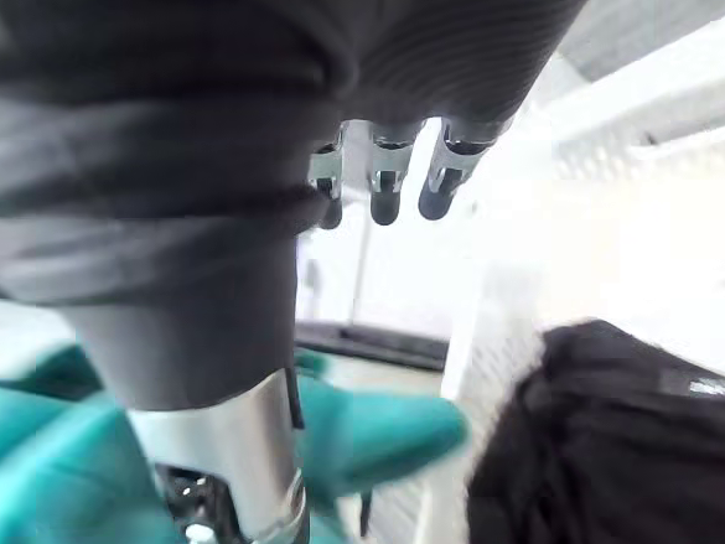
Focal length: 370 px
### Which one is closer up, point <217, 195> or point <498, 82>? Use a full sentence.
Point <217, 195> and point <498, 82> differ in depth, and the closer of them is point <217, 195>.

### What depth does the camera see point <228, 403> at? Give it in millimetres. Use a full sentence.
The camera is separated from point <228, 403> by 90 mm.

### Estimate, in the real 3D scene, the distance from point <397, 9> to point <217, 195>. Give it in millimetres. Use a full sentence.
The distance from point <397, 9> to point <217, 195> is 52 mm.

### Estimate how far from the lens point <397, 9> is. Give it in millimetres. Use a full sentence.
In camera coordinates, point <397, 9> has a depth of 78 mm.

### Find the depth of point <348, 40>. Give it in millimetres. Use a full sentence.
The picture puts point <348, 40> at a depth of 65 mm.

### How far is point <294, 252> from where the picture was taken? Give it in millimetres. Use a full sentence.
The camera is separated from point <294, 252> by 82 mm.

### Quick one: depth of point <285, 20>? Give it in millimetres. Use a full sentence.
The camera is separated from point <285, 20> by 54 mm.

